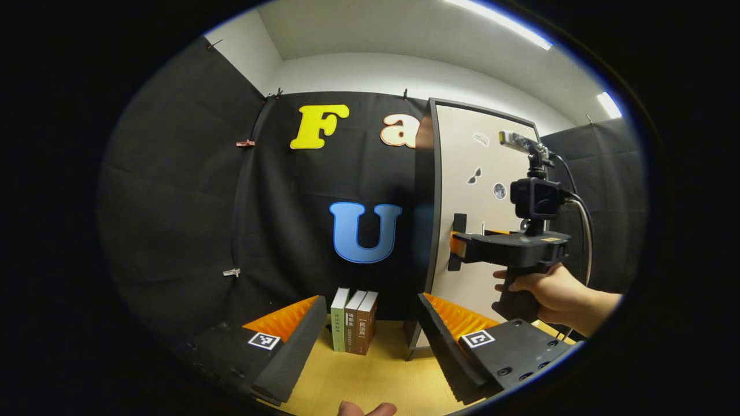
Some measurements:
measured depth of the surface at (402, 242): 83.4 centimetres
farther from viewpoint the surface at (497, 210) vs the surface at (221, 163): The surface at (221, 163)
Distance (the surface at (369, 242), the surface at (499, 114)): 77.9 centimetres
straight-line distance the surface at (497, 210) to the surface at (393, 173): 55.9 centimetres
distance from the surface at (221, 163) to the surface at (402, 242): 90.3 centimetres
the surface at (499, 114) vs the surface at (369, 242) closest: The surface at (499, 114)
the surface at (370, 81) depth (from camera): 90.3 centimetres
